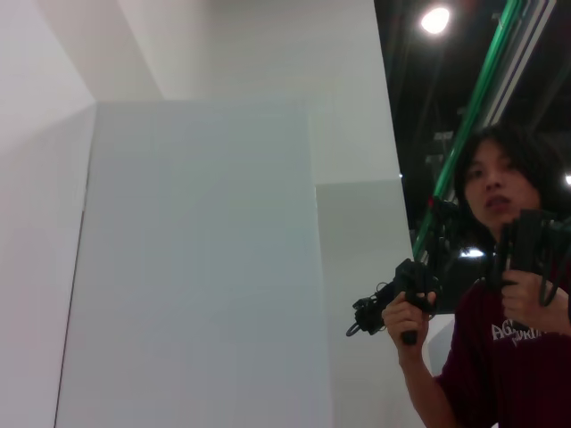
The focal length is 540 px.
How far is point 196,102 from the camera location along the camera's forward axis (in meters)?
1.024

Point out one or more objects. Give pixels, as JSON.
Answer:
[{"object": "person", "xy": [500, 295]}]

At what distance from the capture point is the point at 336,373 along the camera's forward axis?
6.051 ft

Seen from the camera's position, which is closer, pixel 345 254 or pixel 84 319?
pixel 84 319

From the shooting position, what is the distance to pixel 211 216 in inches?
35.94

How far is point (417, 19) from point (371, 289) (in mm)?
3327

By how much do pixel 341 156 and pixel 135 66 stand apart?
1074 mm

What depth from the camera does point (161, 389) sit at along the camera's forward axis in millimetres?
783

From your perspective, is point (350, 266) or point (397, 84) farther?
point (397, 84)

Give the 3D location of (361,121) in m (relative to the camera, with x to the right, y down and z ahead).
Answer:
(0.349, -0.405, 2.313)

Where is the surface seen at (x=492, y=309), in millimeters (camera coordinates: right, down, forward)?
(423, 186, 1093)

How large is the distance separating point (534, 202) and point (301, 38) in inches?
70.13

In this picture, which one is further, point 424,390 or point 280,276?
point 424,390

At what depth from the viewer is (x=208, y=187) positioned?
3.079ft

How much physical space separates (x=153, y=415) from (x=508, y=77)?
11.324ft

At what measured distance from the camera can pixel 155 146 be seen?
0.976m

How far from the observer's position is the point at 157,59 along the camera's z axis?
160.2cm

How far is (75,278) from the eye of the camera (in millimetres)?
856
